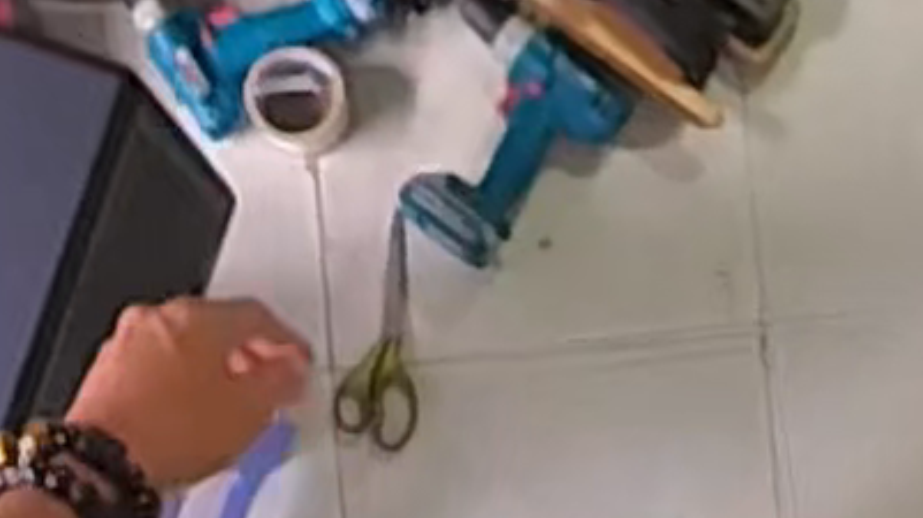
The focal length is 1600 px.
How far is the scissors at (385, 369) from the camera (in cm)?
146.9
